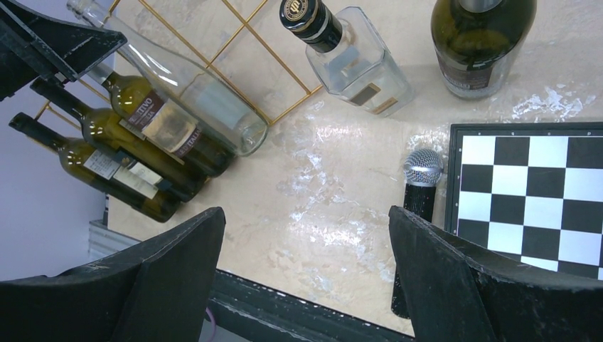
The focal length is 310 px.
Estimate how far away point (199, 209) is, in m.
0.640
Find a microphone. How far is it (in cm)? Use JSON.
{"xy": [424, 164], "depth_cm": 39.1}
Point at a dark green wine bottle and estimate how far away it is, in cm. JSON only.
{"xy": [87, 164], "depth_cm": 52.4}
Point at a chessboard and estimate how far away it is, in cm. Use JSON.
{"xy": [524, 202], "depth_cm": 36.7}
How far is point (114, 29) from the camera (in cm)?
40.7
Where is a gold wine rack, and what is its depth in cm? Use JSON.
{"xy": [245, 26], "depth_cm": 55.5}
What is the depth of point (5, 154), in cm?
64.3
